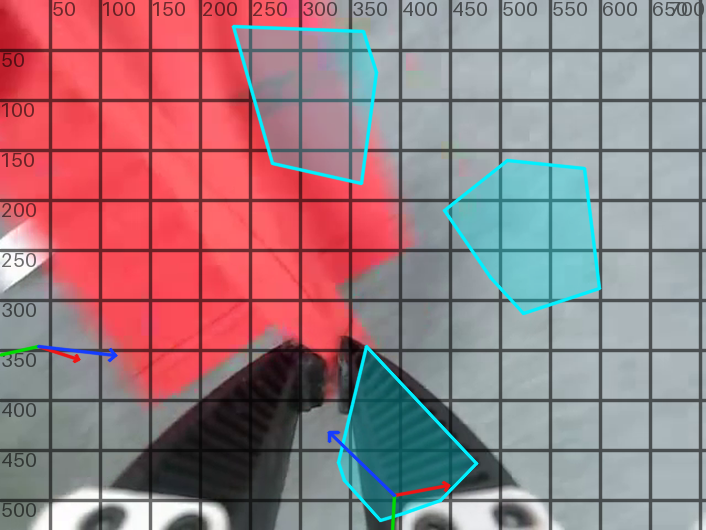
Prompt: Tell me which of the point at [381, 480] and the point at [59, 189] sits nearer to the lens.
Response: point at [381, 480]

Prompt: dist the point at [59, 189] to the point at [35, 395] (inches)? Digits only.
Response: 3.3

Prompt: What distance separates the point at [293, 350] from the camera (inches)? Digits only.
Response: 4.9

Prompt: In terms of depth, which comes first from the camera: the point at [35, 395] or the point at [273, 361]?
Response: point at [273, 361]

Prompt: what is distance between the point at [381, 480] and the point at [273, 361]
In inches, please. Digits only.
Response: 1.7

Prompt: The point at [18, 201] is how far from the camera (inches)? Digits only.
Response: 7.4

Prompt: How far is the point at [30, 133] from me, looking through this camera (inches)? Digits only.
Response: 7.3

